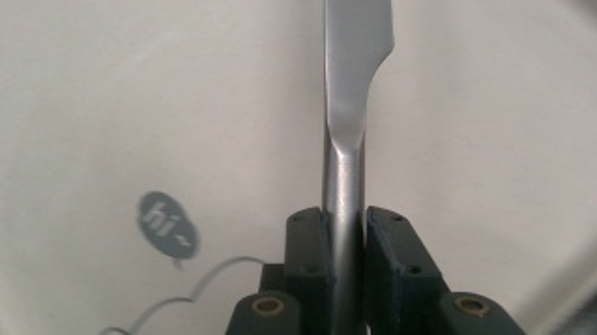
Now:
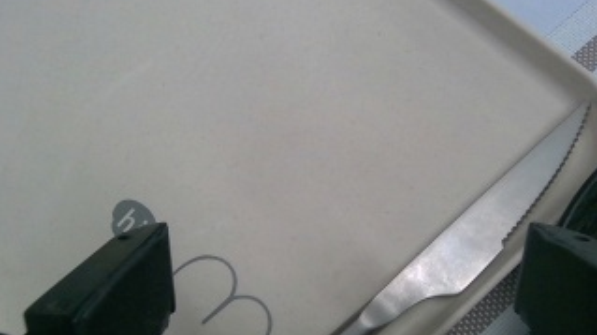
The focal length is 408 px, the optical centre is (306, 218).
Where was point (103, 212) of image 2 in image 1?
[128, 205]
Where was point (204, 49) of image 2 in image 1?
[236, 16]
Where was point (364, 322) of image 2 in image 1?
out of view
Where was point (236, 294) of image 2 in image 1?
hidden
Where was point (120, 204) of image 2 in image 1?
[147, 197]
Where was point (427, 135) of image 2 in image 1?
[495, 122]
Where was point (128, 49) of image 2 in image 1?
[148, 16]
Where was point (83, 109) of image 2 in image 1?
[100, 86]
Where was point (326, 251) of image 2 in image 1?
hidden
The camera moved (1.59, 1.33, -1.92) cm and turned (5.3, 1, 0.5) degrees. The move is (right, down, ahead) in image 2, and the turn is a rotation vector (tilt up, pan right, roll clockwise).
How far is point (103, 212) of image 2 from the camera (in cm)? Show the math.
In image 1: (128, 205)
Lens distortion: small
With the camera's turn undone = (128, 205) rotated by (-5.3, -1, -0.5) degrees = (119, 244)
Parallax in y = 244 - 212 = 32 px
Pixels from centre = 244 - 218 = 26 px
Depth = (focal length * move down - pixels from centre * move ahead) / parallax = (408 * 1.33 - 26 * (-1.92)) / 32 = (542.64 - (-49.92)) / 32 = 592.56 / 32 = 18.5 cm
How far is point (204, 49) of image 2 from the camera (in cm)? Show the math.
In image 1: (236, 16)
Lens distortion: small
With the camera's turn undone = (236, 16) rotated by (-5.3, -1, -0.5) degrees = (230, 61)
Parallax in x = 230 - 204 = 26 px
Pixels from centre = 230 - 306 = -76 px
Depth = (focal length * move right - pixels from centre * move ahead) / parallax = (408 * 1.59 - (-76) * (-1.92)) / 26 = (648.72 - 145.92) / 26 = 502.8 / 26 = 19.3 cm
